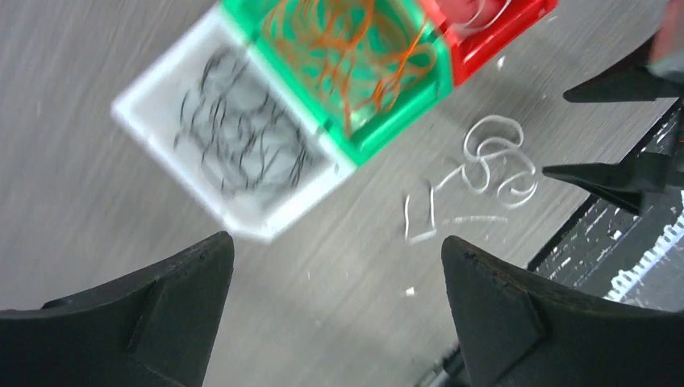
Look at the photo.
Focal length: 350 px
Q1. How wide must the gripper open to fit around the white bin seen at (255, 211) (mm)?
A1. approx. 121 mm

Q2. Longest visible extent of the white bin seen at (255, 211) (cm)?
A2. approx. 18.4 cm

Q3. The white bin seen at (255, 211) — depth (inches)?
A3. approx. 14.0 in

